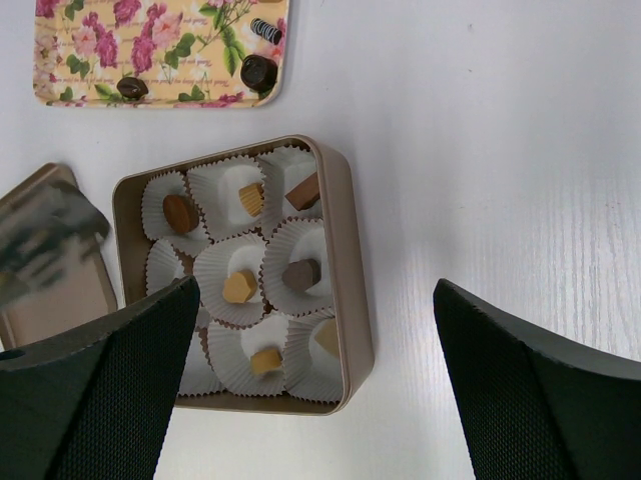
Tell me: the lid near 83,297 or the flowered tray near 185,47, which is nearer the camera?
the flowered tray
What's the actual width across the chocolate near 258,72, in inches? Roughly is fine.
about 1in
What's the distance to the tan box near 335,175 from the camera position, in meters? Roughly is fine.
about 0.26m
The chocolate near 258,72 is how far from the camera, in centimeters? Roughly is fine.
about 30cm
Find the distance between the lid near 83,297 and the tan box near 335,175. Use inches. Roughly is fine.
about 13in
